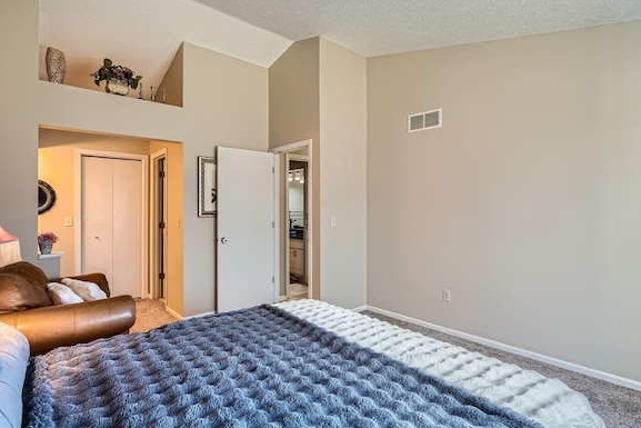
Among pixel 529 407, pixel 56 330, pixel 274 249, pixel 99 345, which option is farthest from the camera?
pixel 274 249

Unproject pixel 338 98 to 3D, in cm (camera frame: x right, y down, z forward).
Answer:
(20, -130, 386)

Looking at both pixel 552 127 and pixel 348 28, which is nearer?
pixel 552 127

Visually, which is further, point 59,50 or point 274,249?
point 274,249

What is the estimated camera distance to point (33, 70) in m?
2.89

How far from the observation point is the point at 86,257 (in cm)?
432

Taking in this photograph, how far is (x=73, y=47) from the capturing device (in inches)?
137

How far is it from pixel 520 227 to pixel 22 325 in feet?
11.6

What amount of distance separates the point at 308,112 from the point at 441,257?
210 cm

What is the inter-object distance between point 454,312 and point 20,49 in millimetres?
4495

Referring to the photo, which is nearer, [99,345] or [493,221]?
[99,345]

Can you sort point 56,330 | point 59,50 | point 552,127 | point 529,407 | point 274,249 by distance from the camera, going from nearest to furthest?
1. point 529,407
2. point 56,330
3. point 552,127
4. point 59,50
5. point 274,249

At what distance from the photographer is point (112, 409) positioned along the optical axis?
112cm

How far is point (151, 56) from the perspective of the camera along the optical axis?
3897 millimetres

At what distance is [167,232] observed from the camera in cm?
429

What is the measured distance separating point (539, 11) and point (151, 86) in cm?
404

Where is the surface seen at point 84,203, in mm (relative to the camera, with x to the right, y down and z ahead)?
(-2938, -127, 4292)

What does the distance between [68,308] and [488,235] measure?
127 inches

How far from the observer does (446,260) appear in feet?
11.3

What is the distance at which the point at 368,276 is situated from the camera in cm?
416

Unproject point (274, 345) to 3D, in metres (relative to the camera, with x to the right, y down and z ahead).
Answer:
(-0.22, 0.62, 1.66)

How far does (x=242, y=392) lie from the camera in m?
1.21

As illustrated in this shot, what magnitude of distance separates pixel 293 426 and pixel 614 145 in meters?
2.87
